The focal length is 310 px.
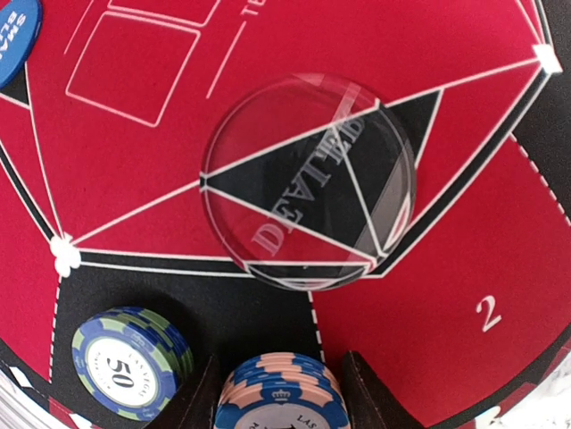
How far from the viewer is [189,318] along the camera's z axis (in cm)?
9.5

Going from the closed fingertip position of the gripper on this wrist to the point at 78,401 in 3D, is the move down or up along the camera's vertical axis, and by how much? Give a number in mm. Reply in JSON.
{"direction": "down", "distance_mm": 35}

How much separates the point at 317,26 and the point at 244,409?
0.114 m

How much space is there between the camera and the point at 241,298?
9.4cm

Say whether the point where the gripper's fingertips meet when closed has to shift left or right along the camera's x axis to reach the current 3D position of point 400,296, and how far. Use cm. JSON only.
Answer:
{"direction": "right", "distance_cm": 3.8}

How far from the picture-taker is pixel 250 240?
8.7cm

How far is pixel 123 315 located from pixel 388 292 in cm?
8.4

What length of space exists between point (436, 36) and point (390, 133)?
1.69 inches

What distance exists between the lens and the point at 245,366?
3.33 inches

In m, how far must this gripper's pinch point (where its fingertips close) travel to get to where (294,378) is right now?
0.021

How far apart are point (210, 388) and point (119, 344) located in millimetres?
31

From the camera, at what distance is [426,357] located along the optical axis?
92 mm

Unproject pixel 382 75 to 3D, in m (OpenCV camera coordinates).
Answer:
(0.032, -0.042, 0.086)

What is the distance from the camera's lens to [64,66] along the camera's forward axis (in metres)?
0.091

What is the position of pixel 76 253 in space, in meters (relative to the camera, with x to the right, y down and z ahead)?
(-0.074, 0.015, 0.096)

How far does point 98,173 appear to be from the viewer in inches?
3.66

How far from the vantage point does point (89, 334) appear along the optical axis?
3.16 inches

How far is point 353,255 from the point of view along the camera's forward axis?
0.278 feet

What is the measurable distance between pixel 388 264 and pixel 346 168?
0.033 m

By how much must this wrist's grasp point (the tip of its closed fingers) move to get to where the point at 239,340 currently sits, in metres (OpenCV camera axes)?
(-0.014, -0.010, 0.001)

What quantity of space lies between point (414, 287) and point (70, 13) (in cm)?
16.7

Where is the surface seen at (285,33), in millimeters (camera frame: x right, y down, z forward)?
(2, -56, 86)
